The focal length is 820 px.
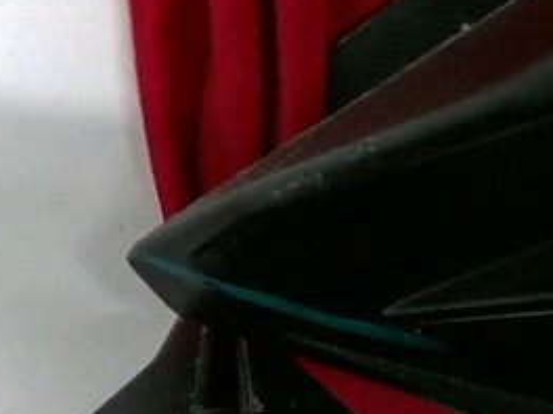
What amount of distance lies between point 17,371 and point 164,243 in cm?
4.5

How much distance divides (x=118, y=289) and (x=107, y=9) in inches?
1.91

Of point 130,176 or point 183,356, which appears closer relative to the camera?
point 183,356

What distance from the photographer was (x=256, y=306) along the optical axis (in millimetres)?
111

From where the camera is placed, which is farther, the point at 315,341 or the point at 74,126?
the point at 74,126

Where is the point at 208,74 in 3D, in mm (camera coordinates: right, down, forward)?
(-12, -23, 140)

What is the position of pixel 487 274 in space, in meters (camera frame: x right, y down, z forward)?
(0.023, 0.007, 0.092)

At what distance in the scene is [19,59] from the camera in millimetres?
125

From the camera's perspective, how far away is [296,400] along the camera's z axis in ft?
0.313

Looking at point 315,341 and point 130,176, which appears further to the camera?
point 130,176

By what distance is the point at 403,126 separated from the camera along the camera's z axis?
8.3cm

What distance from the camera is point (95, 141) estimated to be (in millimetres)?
134

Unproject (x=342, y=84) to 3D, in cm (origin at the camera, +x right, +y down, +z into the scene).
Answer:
(1.1, -2.0, 13.7)

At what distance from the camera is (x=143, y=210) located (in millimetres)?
142

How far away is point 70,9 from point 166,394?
6.4 centimetres

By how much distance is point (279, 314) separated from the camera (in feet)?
0.361

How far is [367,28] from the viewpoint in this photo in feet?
0.426

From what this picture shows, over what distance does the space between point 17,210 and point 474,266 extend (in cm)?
7.5

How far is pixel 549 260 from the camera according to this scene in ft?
0.285

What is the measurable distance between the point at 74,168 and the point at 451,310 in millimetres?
67
